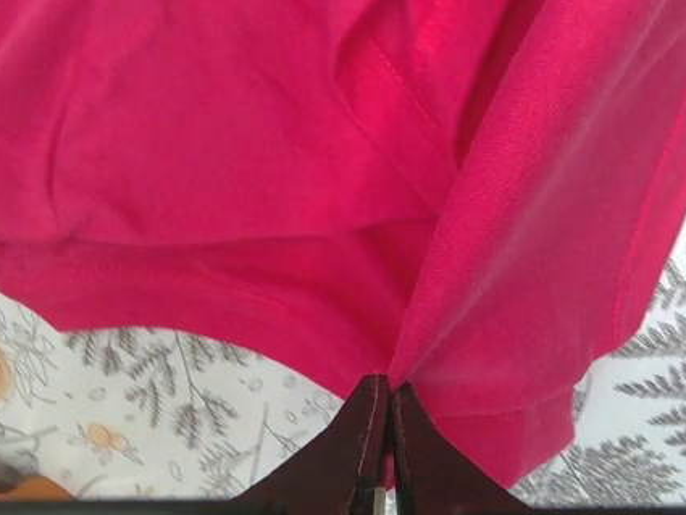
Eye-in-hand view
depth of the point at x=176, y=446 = 291 millimeters
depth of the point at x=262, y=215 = 227 millimeters
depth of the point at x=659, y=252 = 203 millimeters
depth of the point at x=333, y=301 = 238 millimeters
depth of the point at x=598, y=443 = 243 millimeters
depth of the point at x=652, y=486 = 245 millimeters
